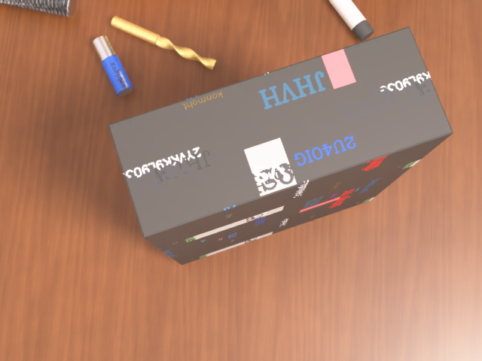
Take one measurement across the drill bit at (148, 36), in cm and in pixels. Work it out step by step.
Physical size ≈ 9.4 cm
Edges: (111, 20), (214, 65)
Size in pixels = √((214 - 111)² + (65 - 20)²) = 112 px
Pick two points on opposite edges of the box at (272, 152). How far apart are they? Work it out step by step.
Physical size ≈ 15.8 cm
Edges: (131, 199), (438, 98)
Size in pixels = √((438 - 131)² + (199 - 98)²) = 323 px
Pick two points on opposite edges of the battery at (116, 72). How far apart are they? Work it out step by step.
Physical size ≈ 5.2 cm
Edges: (98, 37), (127, 94)
Size in pixels = √((127 - 98)² + (94 - 37)²) = 64 px
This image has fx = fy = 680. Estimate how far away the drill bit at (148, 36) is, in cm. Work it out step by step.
Depth = focal length × physical size / size in pixels = 680 × 9.4 / 112 = 57.1 cm
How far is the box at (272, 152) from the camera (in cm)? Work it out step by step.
Depth = focal length × physical size / size in pixels = 680 × 15.8 / 323 = 33.3 cm
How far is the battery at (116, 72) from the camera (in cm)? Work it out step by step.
Depth = focal length × physical size / size in pixels = 680 × 5.2 / 64 = 55.2 cm
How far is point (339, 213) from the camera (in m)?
0.539
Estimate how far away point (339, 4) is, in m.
0.559
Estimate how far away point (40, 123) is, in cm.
55.3
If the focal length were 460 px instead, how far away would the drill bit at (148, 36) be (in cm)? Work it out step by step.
Depth = focal length × physical size / size in pixels = 460 × 9.4 / 112 = 38.6 cm
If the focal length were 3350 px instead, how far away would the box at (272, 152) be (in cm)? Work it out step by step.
Depth = focal length × physical size / size in pixels = 3350 × 15.8 / 323 = 163.9 cm
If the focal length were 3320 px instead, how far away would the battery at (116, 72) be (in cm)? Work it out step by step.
Depth = focal length × physical size / size in pixels = 3320 × 5.2 / 64 = 269.8 cm
